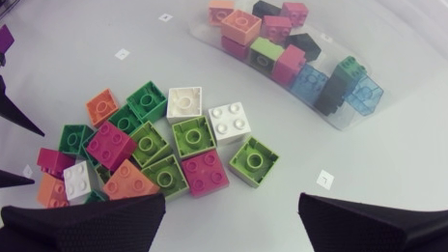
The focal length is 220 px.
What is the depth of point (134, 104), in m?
0.197
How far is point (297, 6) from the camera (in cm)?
12.7
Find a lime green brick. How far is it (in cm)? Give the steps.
Position in the image: (255, 158)
Edge pixels: (237, 150), (267, 173)
Apparent size = √((267 - 237)² + (173 - 150)²) = 38 px
True size ≈ 3.3 cm
Depth = focal length × true size / apparent size = 220 × 3.3 / 38 = 19.1 cm
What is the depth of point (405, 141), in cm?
22.3
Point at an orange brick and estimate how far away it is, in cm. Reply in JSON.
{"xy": [128, 183], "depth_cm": 14.7}
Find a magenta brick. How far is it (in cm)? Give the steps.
Position in the image: (203, 168)
Edge pixels: (198, 156), (211, 191)
Apparent size = √((211 - 198)² + (191 - 156)²) = 37 px
True size ≈ 3.1 cm
Depth = focal length × true size / apparent size = 220 × 3.1 / 37 = 18.4 cm
